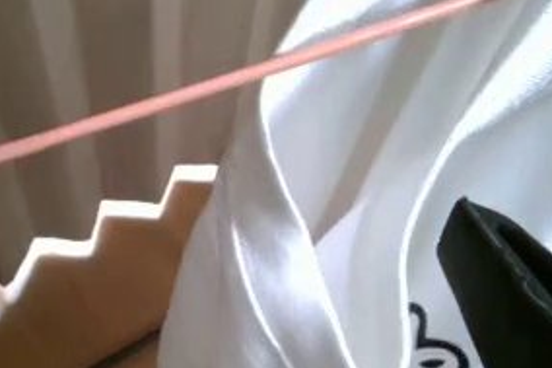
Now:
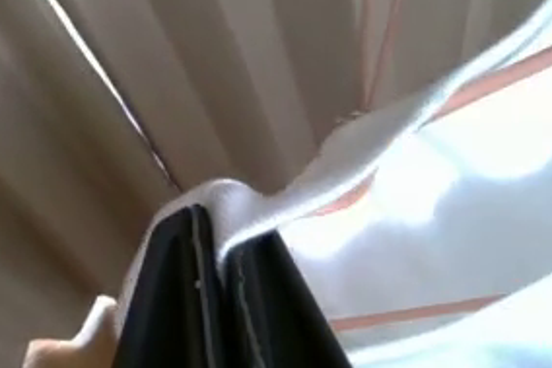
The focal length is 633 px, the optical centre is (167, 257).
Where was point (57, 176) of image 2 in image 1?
out of view
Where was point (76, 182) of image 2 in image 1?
out of view
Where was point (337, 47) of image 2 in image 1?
[128, 67]
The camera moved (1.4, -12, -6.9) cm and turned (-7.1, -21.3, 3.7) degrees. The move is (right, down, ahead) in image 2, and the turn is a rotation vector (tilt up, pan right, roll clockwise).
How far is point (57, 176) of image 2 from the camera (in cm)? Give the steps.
In image 1: out of view, so can't triangulate
Depth by eye ≈ 110.1 cm
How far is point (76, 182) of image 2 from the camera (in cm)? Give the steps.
In image 1: out of view, so can't triangulate
Depth by eye ≈ 113.3 cm
